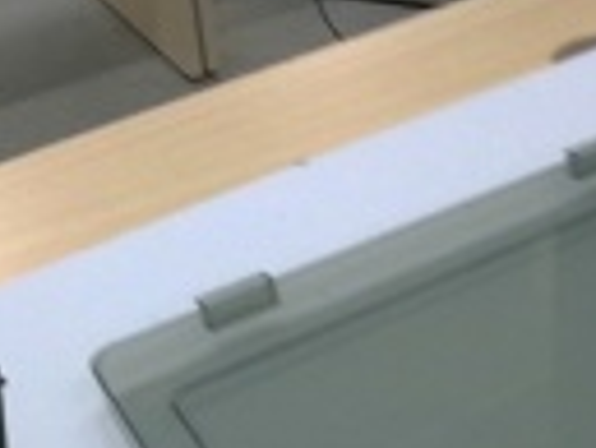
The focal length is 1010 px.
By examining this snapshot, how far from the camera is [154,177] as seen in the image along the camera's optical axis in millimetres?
365

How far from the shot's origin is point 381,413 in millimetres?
231

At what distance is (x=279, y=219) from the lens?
0.30 m

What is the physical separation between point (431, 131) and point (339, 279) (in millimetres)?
87

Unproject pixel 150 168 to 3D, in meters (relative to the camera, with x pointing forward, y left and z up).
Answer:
(0.371, 0.054, 0.019)

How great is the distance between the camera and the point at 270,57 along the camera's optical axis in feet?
6.08

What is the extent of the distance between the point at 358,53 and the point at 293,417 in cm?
23.2

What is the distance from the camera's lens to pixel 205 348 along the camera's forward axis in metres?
0.25

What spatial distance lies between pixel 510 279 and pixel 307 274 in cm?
5.4

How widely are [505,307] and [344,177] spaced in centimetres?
8.0

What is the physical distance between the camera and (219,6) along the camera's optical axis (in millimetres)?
2026

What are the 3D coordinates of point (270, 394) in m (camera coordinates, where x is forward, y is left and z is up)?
(0.239, 0.007, -0.041)

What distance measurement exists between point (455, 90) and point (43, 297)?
0.19 m

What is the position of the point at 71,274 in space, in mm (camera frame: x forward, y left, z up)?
(290, 65, -15)

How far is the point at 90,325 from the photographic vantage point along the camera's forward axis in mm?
270

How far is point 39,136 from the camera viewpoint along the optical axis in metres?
1.73

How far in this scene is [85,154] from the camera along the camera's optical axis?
38.2 centimetres
